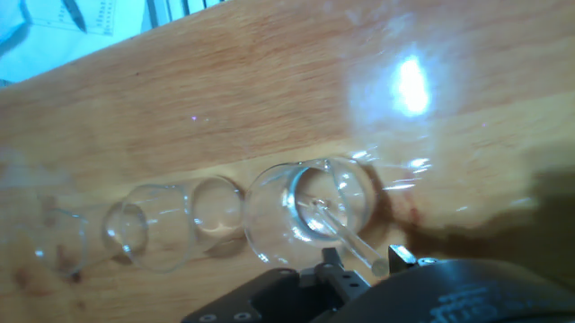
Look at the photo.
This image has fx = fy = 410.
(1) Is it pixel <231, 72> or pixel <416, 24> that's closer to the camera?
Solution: pixel <416, 24>
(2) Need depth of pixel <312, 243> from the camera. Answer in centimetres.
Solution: 39
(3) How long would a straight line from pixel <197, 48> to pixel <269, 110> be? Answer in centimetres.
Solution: 11
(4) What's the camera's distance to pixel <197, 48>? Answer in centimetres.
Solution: 44
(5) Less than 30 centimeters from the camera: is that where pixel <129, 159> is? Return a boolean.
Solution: false
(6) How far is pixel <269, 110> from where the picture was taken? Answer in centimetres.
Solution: 42
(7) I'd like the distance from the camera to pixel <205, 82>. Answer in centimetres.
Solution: 44
